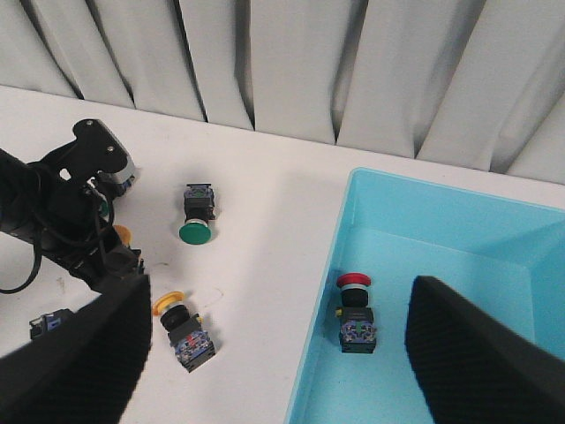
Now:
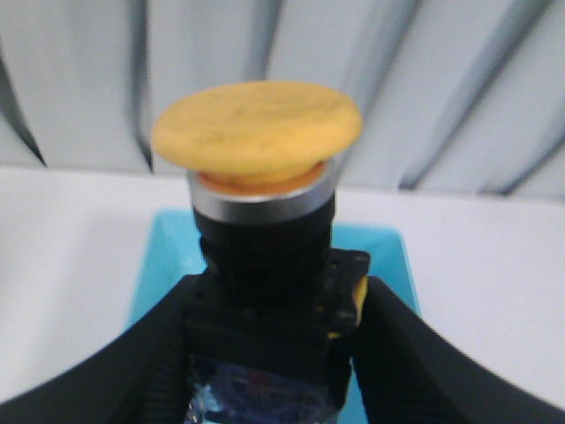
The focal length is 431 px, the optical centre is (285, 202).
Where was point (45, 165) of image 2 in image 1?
[254, 129]
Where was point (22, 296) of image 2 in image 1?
[238, 223]
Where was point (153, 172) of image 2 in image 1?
[336, 143]
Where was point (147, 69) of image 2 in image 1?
[358, 51]
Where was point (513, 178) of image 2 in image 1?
out of view
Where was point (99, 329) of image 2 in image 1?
[292, 257]
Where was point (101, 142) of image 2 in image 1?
[303, 112]
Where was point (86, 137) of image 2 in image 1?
[293, 107]
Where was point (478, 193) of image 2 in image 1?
out of view
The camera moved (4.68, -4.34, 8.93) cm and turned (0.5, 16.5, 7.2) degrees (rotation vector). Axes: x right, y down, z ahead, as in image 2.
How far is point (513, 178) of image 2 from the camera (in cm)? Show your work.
In image 1: out of view, so can't triangulate
Depth ≈ 58.7 cm
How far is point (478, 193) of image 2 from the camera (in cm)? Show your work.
In image 1: out of view, so can't triangulate
Depth ≈ 61.5 cm
